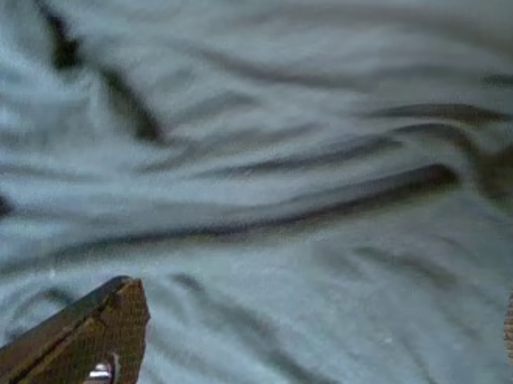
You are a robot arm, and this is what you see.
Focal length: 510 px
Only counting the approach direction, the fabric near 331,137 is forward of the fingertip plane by 11.5 centimeters.
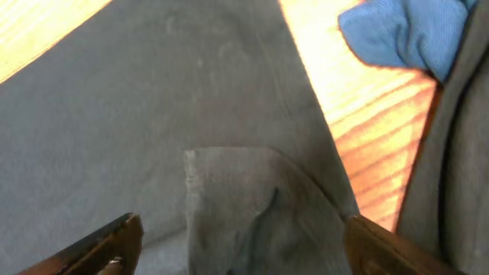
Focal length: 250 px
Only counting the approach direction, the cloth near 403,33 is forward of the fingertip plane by 7.1 centimeters.
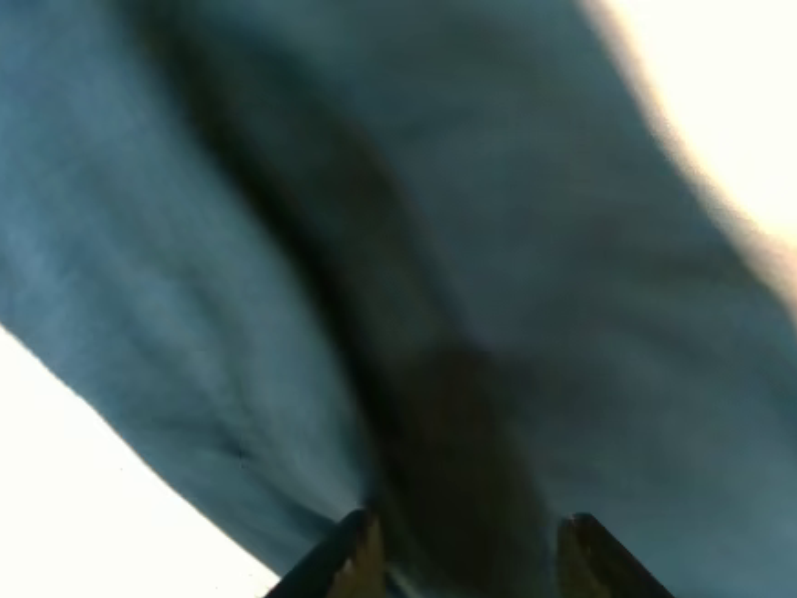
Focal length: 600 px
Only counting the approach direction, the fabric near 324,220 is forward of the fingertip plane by 4.3 centimeters.
